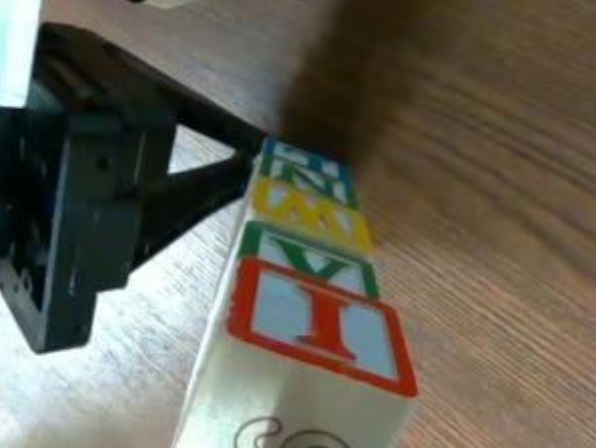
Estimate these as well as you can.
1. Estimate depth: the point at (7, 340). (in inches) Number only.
13.8
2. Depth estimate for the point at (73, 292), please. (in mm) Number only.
157
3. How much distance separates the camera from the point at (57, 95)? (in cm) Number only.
14.4
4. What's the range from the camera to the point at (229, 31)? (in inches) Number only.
10.0
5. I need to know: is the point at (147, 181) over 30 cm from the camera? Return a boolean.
false
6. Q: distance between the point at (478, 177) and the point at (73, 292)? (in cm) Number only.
12.5
